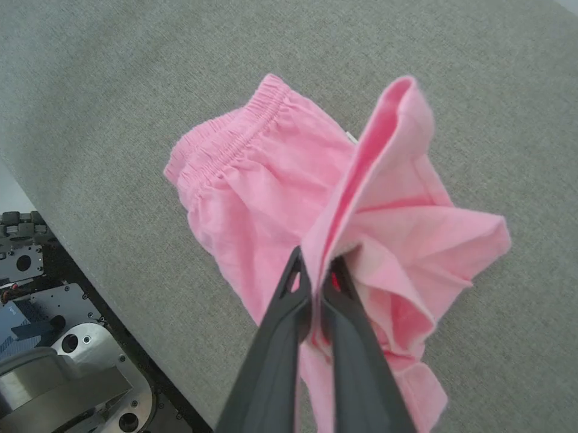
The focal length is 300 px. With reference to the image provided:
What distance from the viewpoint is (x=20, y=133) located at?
0.966 ft

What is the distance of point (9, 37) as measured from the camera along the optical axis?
311mm

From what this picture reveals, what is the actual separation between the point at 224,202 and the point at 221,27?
0.576 feet

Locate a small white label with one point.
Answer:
(350, 137)

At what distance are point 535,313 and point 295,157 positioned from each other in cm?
19.9

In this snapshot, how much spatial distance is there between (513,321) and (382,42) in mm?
243

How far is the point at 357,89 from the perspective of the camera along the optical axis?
0.777 feet

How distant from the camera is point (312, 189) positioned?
7.49 inches

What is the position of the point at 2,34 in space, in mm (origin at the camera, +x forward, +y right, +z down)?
(314, -299, -190)

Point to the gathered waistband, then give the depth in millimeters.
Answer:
(223, 150), 195 millimeters

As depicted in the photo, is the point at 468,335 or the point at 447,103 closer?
the point at 468,335

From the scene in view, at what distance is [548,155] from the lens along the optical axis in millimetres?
210

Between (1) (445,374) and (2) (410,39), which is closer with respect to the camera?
(1) (445,374)

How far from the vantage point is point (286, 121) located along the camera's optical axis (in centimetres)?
19.7

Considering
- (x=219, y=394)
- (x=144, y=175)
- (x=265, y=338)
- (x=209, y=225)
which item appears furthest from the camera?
(x=144, y=175)

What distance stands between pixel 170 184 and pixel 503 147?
26.7 centimetres

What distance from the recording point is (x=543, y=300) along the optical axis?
18.8cm

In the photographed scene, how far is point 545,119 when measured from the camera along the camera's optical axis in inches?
8.57

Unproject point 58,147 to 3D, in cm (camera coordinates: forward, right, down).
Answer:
(28.1, -20.7, -6.2)
